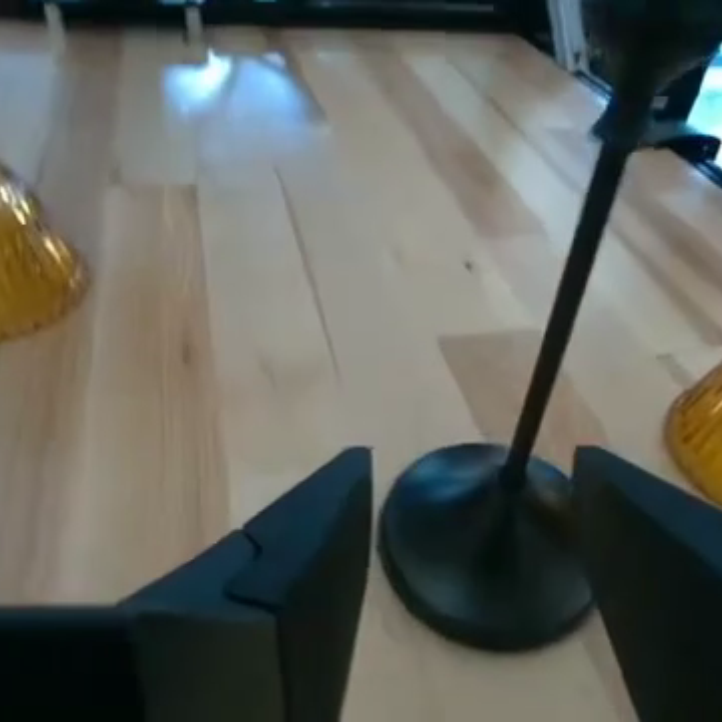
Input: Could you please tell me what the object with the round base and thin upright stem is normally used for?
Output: It looks like a candlestick holder, which is normally used to hold a candle upright.
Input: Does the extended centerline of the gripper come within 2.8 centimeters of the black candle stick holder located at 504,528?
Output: No
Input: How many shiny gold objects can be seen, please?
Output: Two, both partly in view
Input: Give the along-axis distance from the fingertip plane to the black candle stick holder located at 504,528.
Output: 6.0 centimeters
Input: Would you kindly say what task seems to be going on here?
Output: The gripper seems to be reaching for the black stand on the wooden surface, perhaps to grasp it.
